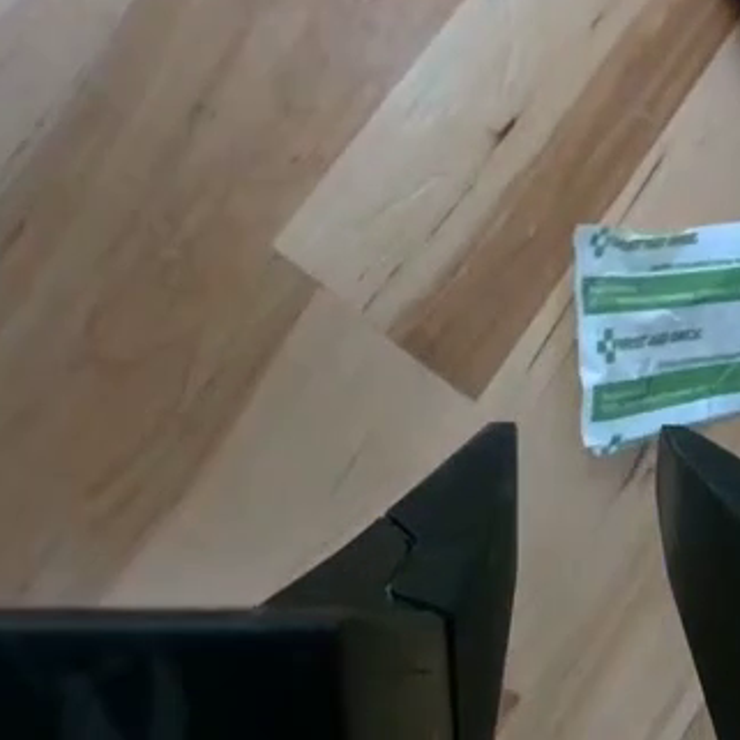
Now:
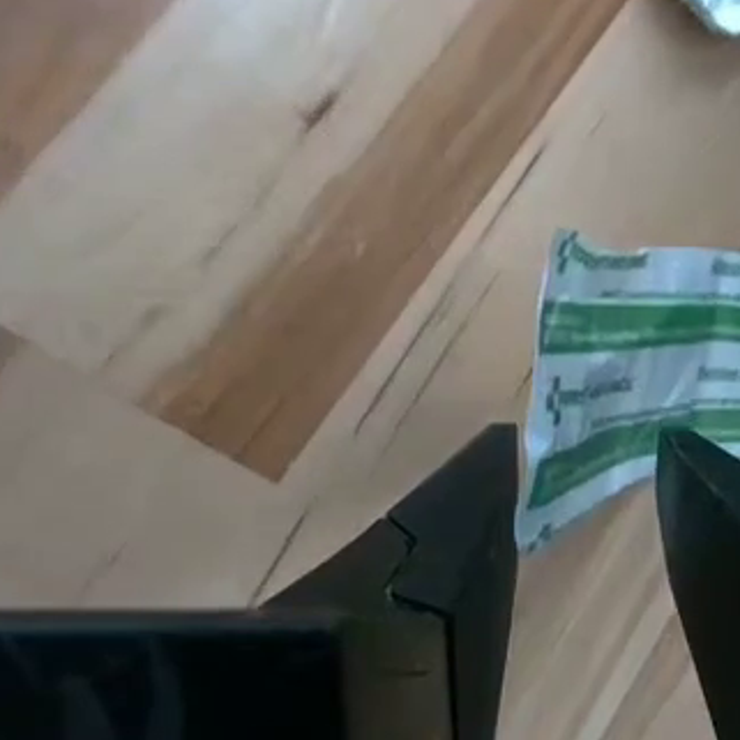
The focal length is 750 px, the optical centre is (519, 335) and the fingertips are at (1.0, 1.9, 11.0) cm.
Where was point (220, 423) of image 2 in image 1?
[438, 352]
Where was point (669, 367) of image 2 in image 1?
out of view
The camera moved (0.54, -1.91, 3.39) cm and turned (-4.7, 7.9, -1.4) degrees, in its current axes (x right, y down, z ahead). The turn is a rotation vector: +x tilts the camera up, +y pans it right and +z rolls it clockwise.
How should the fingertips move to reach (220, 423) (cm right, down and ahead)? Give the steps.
Match in image 1: (438, 352)
Lens distortion: small
With the camera's turn undone = (438, 352) rotated by (4.7, -7.9, 1.4) degrees = (331, 287)
Shift in y = 287 - 423 = -136 px
Pixels from centre = 287 - 335 = -48 px
Depth = (focal length * move down - pixels from centre * move ahead) / shift = (750 * (-1.91) - (-48) * 3.39) / (-136) = (-1432.5 - (-162.72)) / (-136) = -1269.78 / (-136) = 9.3 cm
Right of the camera = (x - centre x) * depth / focal length = (220 - 519) * 9.3 / 750 = -3.7 cm
Down from the camera = (y - centre y) * depth / focal length = (423 - 335) * 9.3 / 750 = 1.1 cm
Offset = (right, down, depth) - fingertips = (-3.7, 1.1, 9.3) - (1.0, 1.9, 11.0) = (-4.7, -0.8, -1.7) cm
Between the fingers? maybe
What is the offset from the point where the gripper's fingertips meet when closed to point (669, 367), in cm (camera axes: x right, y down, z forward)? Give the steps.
Match in image 1: out of view, so can't triangulate
Depth by eye: about 13.5 cm
Right of the camera = (x - centre x) * depth / focal length = (669 - 519) * 13.5 / 750 = 2.7 cm
Down from the camera = (y - centre y) * depth / focal length = (367 - 335) * 13.5 / 750 = 0.6 cm
Offset = (right, down, depth) - fingertips = (2.7, 0.6, 13.5) - (1.0, 1.9, 11.0) = (1.7, -1.3, 2.5) cm
Between the fingers? no
